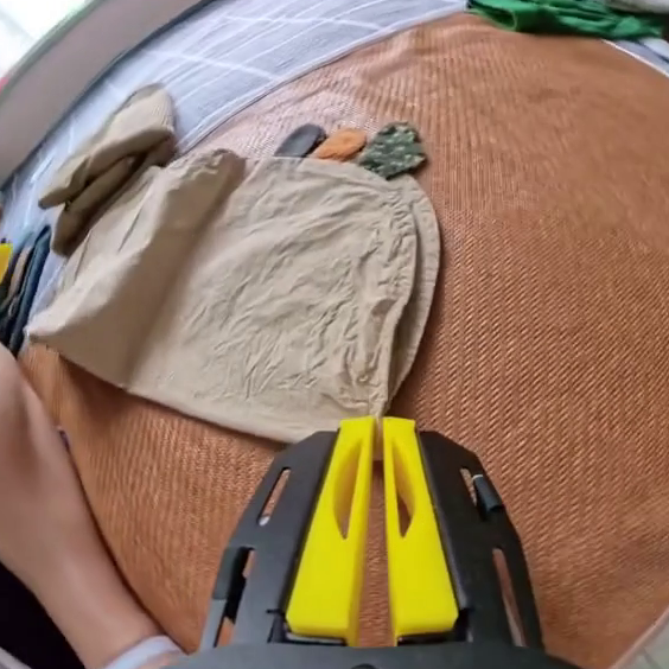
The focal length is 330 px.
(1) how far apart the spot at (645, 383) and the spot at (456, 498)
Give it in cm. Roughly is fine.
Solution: roughly 19 centimeters
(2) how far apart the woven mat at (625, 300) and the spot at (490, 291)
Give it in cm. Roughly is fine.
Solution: roughly 10 centimeters
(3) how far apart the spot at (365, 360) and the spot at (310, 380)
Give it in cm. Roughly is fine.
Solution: roughly 4 centimeters
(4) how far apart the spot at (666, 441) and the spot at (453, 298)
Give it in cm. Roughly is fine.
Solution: roughly 17 centimeters
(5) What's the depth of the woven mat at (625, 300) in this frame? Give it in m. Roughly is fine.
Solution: Close to 0.18 meters.
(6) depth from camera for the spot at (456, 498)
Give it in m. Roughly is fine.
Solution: 0.07 meters, roughly.
